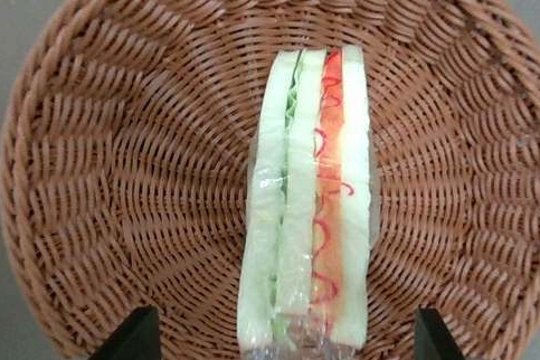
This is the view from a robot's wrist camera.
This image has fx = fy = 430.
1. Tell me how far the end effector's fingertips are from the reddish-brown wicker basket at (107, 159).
It's 160 mm.
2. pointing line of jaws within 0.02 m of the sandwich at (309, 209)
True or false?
False
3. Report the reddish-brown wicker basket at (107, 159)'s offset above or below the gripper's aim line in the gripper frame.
Move 46 mm up.
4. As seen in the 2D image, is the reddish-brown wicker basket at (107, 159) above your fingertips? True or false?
True.
